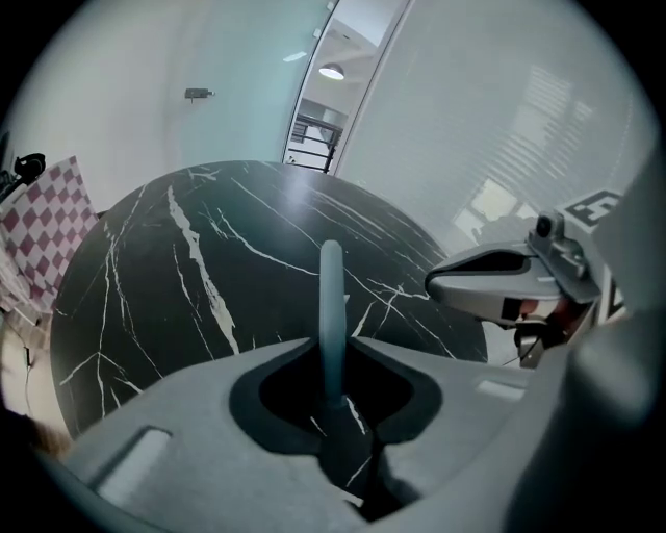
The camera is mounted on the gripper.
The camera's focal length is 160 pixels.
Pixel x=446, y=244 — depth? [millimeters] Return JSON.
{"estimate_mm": 458}
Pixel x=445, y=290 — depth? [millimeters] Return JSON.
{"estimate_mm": 105}
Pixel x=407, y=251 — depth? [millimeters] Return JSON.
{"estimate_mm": 315}
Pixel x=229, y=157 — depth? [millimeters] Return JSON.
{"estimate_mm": 1092}
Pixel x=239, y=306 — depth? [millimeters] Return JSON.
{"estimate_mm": 137}
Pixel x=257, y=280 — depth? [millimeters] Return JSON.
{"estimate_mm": 163}
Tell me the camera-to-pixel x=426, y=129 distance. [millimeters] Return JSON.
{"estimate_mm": 402}
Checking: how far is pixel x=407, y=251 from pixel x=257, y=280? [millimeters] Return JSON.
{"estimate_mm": 290}
